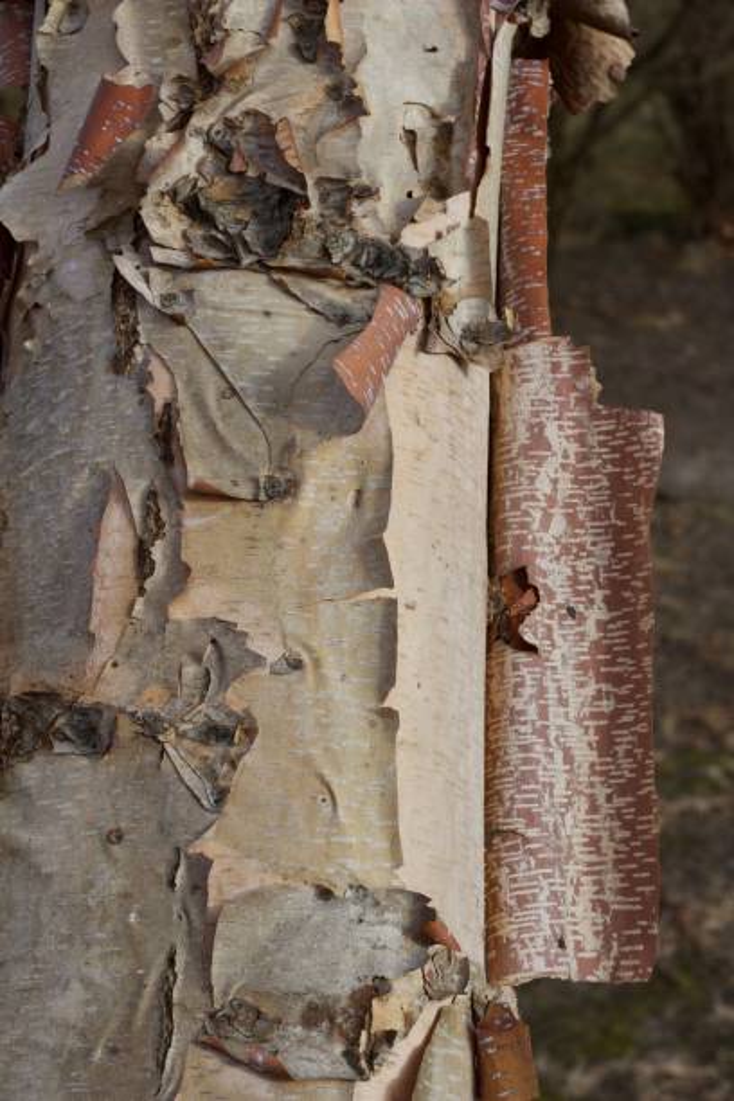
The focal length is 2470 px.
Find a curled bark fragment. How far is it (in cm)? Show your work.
Location: (574, 679)
Endpoints: (569, 344), (574, 975)
Size in the image = √((574 - 569)² + (975 - 344)²) = 631 px
True size ≈ 22.0 cm
Depth = focal length × true size / size in the image = 2470 × 22.0 / 631 = 86.1 cm
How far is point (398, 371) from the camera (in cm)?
80.1
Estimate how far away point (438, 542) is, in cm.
80.1
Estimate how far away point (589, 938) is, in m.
0.84
